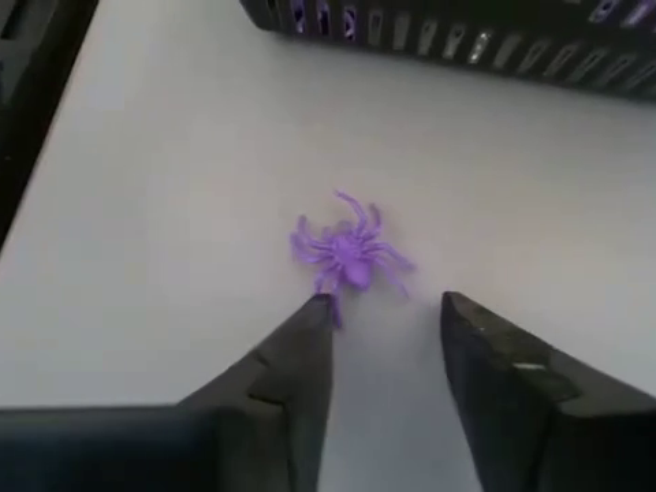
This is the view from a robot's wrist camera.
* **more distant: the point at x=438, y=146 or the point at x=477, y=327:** the point at x=438, y=146
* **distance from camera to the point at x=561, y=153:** 12 centimeters
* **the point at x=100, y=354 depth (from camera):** 11 centimeters
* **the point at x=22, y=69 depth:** 13 centimeters
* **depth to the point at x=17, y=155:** 13 centimeters
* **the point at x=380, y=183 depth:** 12 centimeters
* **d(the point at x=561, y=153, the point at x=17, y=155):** 15 centimeters
